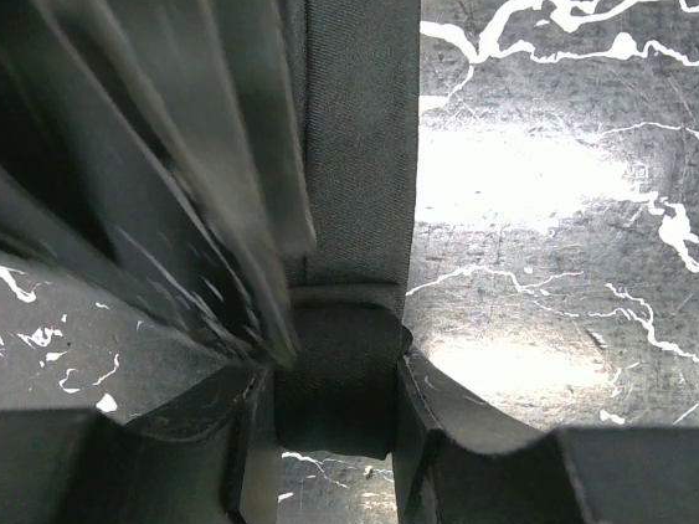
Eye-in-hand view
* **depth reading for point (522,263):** 15.0 centimetres
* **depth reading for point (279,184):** 10.1 centimetres
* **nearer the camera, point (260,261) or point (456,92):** point (260,261)
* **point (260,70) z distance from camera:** 8.6 centimetres
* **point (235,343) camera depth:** 8.6 centimetres
